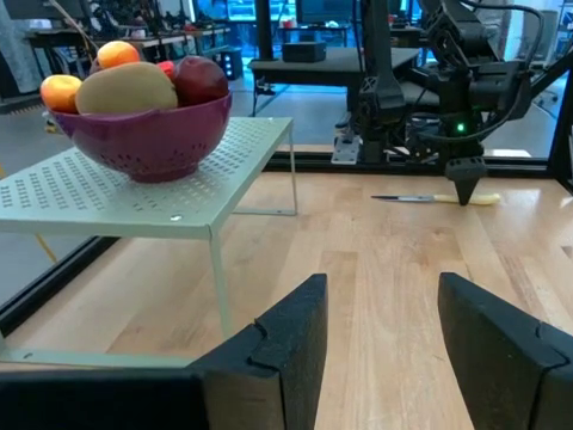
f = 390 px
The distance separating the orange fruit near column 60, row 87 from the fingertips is 31.4 cm.
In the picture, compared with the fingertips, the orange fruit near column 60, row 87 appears higher.
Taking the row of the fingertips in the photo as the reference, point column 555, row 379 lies below it.
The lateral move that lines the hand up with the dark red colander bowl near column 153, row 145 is 16.2 cm left.
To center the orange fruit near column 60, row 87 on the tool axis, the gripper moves 22.8 cm left and 5.0 cm up.
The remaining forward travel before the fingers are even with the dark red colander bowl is 20.6 cm.
